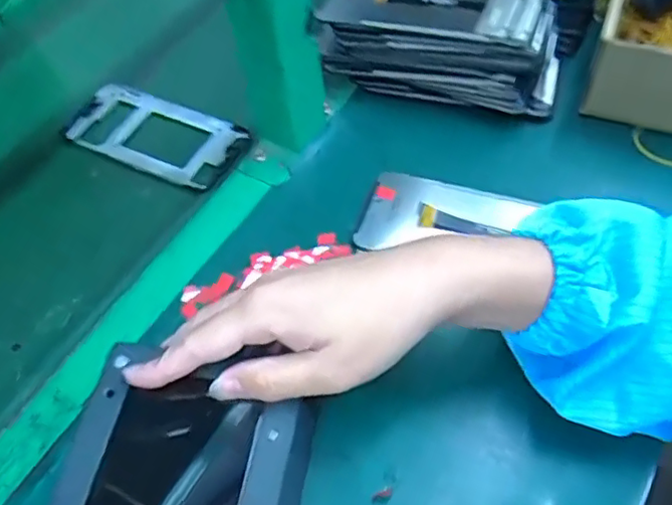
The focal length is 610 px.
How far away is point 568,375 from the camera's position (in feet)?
1.03

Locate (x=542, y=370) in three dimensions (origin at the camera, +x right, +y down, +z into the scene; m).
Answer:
(0.114, 0.065, 0.337)

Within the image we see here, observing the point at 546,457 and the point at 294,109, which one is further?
the point at 294,109

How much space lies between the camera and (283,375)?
11.69 inches

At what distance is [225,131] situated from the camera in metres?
0.53

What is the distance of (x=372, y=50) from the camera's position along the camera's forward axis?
491 mm

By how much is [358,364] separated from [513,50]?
283mm

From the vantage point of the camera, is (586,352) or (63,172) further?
(63,172)

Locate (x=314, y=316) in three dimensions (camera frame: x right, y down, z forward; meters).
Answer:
(-0.010, 0.030, 0.290)

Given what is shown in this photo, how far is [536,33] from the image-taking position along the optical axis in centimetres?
45.7

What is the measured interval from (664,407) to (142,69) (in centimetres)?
83.7

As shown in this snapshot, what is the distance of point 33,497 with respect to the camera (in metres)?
0.36

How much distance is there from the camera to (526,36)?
0.45 metres

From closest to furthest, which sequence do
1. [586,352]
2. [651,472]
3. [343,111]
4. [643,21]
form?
1. [586,352]
2. [651,472]
3. [643,21]
4. [343,111]

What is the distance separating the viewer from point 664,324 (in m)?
0.30

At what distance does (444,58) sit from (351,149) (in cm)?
10.0

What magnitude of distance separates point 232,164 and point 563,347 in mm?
306

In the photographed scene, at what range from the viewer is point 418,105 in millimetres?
508

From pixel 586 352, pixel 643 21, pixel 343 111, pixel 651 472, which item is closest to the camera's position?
pixel 586 352

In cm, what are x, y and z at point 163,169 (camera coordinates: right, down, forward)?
(-14.2, -6.8, 50.5)

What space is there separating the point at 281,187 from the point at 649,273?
0.885 ft

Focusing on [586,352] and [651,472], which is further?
[651,472]

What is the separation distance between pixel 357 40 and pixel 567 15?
0.17m
